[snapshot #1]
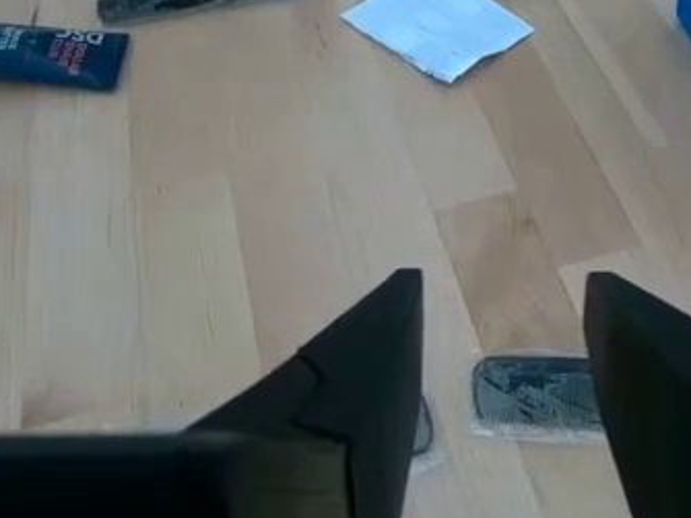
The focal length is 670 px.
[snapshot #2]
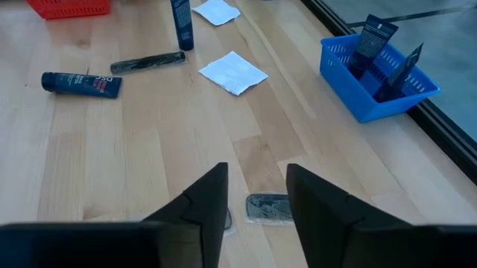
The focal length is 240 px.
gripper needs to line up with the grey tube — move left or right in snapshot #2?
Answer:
left
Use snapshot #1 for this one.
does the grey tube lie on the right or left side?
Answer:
left
